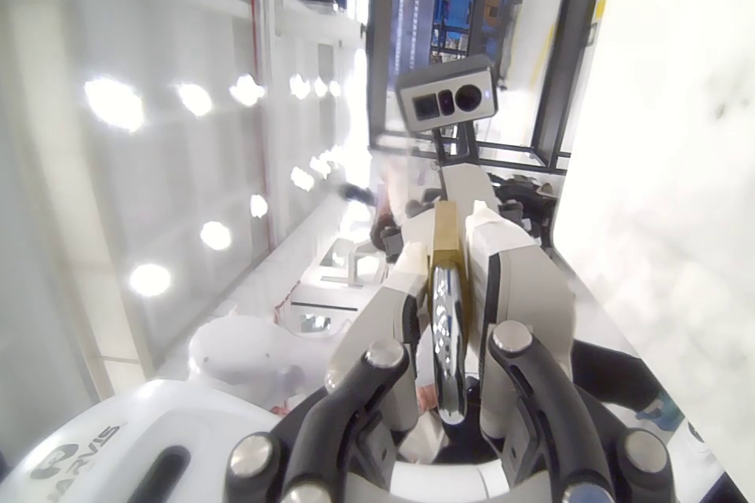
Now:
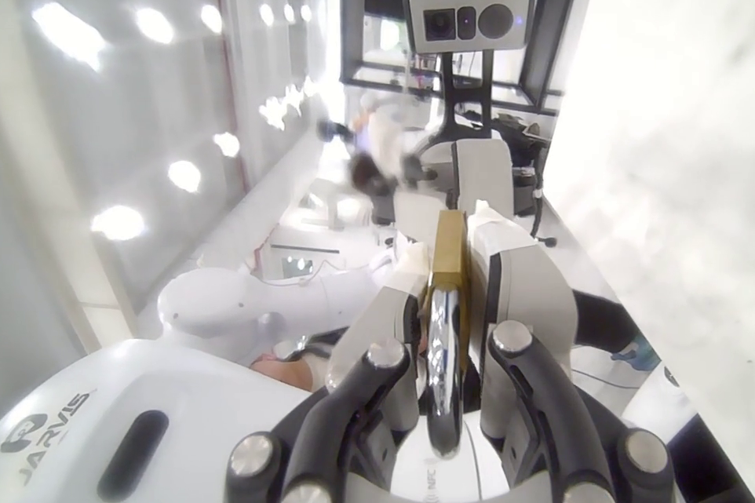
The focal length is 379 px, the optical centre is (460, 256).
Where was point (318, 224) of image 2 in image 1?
[338, 281]
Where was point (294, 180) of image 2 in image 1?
[317, 239]
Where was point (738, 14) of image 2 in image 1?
[718, 77]
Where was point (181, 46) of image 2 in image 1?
[219, 118]
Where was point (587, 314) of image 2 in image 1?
[606, 368]
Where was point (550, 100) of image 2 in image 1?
[561, 161]
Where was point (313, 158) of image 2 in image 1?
[336, 219]
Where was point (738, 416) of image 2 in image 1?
[752, 454]
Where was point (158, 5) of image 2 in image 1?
[200, 81]
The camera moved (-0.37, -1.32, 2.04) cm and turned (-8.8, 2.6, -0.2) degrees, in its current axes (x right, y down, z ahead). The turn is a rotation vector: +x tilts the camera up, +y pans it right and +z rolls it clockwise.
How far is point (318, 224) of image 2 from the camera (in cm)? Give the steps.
Match in image 1: (338, 281)
Lens distortion: small
With the camera's turn undone = (338, 281) rotated by (8.8, -2.6, 0.2) degrees = (318, 222)
Parallax in y = 222 - 224 = -2 px, too small to triangulate
Depth by eye: about 578.1 cm
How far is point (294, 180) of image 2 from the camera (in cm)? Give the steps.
Match in image 1: (317, 239)
Lens distortion: small
With the camera's turn undone = (317, 239) rotated by (8.8, -2.6, 0.2) degrees = (294, 178)
Parallax in y = 178 - 180 = -2 px, too small to triangulate
Depth by eye: about 578.6 cm
